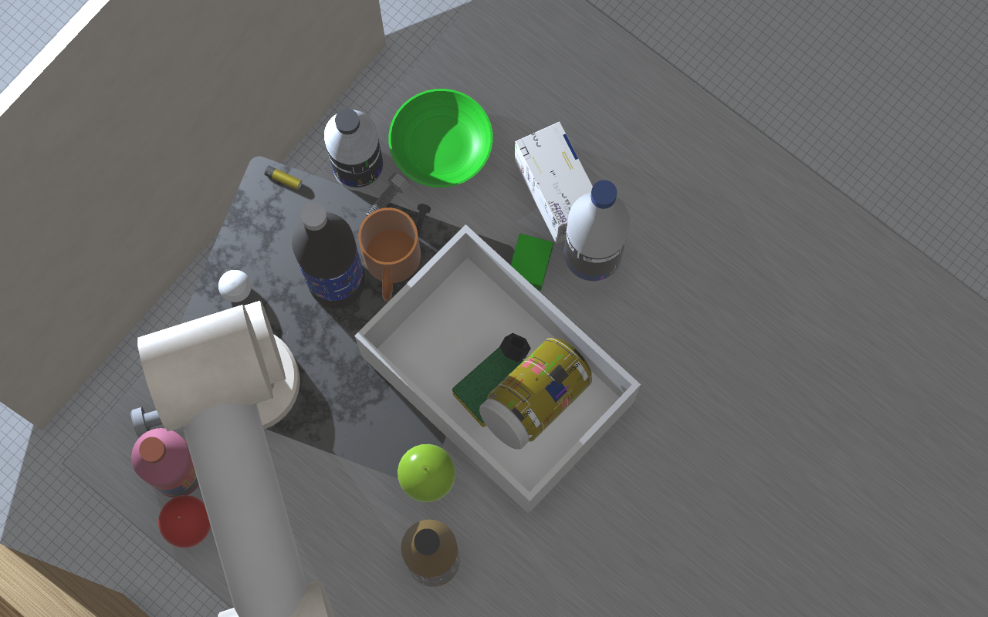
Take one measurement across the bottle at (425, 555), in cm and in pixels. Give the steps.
Actual span ≈ 6.4 cm
Opposite edges: (407, 565), (455, 540)
Apparent span = √((455 - 407)² + (565 - 540)²) = 54 px
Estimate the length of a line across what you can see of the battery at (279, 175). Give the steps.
Actual span ≈ 5.2 cm
Opposite edges: (265, 169), (300, 185)
Apparent span = √((300 - 265)² + (185 - 169)²) = 38 px
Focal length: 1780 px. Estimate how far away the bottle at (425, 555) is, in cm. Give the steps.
Distance = focal length · actual span / apparent span = 1780 · 6.4 / 54 = 211.0 cm
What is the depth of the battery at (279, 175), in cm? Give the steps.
Distance = focal length · actual span / apparent span = 1780 · 5.2 / 38 = 243.6 cm
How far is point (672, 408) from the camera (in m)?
2.310
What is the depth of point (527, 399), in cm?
219.2
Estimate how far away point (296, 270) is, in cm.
235.7
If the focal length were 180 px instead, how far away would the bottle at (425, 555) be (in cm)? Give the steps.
Distance = focal length · actual span / apparent span = 180 · 6.4 / 54 = 21.3 cm
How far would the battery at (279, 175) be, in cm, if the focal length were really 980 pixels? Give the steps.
Distance = focal length · actual span / apparent span = 980 · 5.2 / 38 = 134.1 cm
